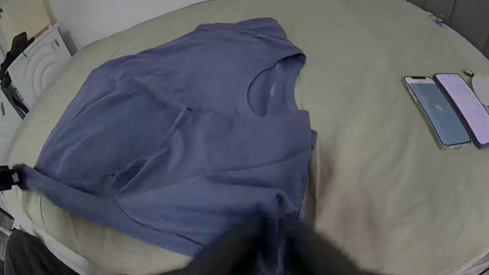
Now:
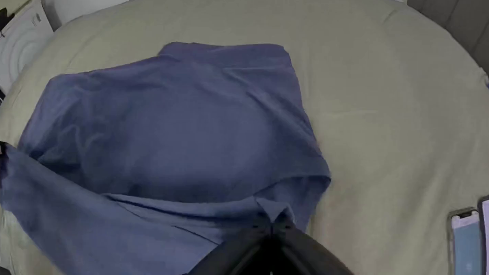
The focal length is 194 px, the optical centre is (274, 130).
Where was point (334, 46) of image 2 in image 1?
[305, 16]
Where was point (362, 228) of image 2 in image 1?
[328, 76]
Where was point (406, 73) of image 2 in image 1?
[358, 21]
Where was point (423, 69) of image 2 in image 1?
[373, 18]
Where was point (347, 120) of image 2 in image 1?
[313, 41]
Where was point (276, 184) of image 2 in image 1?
[273, 60]
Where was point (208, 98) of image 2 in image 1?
[230, 41]
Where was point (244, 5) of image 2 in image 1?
[242, 7]
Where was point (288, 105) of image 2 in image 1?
[276, 36]
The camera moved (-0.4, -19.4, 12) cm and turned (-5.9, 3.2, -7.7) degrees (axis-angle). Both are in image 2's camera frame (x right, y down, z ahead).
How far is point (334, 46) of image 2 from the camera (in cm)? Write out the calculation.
Same point in image 1: (305, 16)
Lens distortion: too large to triangulate
Depth: about 32.1 cm
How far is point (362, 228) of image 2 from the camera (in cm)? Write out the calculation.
Same point in image 1: (328, 76)
Lens distortion: too large to triangulate
Depth: about 15.8 cm
